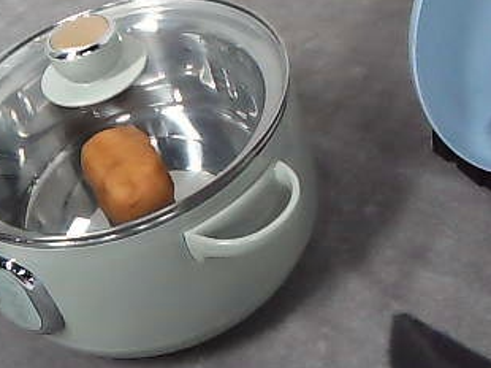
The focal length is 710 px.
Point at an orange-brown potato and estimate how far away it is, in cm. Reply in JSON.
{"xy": [125, 173], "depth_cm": 47.9}
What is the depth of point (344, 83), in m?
0.625
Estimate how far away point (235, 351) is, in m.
0.468
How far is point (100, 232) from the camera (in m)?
0.386
